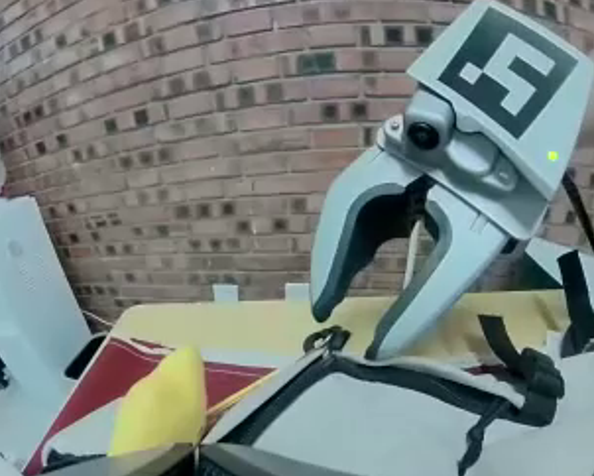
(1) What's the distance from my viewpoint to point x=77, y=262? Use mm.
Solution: 974
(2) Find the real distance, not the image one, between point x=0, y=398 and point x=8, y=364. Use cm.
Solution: 34.6
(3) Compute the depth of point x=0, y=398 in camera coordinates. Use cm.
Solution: 77.0
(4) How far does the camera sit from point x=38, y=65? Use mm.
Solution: 685
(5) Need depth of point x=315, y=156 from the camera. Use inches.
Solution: 32.8
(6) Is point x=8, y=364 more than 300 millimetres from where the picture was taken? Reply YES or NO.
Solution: YES
